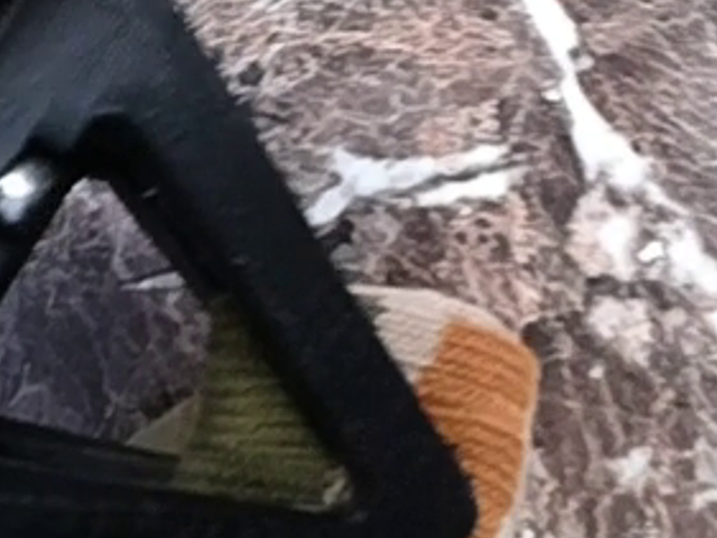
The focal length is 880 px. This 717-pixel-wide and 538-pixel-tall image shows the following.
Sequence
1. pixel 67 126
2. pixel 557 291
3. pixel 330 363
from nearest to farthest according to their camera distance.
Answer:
pixel 67 126, pixel 330 363, pixel 557 291

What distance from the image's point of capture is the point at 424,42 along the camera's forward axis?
15.1 cm

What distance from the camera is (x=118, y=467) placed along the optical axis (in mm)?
93

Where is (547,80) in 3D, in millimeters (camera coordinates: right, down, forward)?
(31, -31, 140)

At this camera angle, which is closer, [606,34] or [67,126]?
[67,126]

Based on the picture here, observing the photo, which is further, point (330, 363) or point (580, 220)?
point (580, 220)

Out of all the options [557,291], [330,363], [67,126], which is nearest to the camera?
[67,126]

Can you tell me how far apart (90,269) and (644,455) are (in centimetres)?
10.5

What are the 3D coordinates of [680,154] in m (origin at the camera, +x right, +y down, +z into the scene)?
(0.049, -0.018, 0.128)

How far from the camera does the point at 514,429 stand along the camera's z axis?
10.2 cm

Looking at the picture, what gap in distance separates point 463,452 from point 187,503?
0.033m

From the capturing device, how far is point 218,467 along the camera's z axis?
0.094 meters

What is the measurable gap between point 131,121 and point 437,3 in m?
0.095

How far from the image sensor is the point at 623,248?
126 mm

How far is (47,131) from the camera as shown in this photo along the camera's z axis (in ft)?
0.218

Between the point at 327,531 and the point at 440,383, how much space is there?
2.1 centimetres

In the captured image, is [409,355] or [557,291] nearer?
[409,355]

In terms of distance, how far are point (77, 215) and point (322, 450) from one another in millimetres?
96

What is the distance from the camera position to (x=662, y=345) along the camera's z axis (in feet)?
0.393

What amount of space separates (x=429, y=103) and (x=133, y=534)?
92 mm

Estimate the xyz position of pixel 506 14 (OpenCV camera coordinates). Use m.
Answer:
(0.026, -0.044, 0.147)

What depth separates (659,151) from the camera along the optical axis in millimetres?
129

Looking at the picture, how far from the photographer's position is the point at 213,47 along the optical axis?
169mm
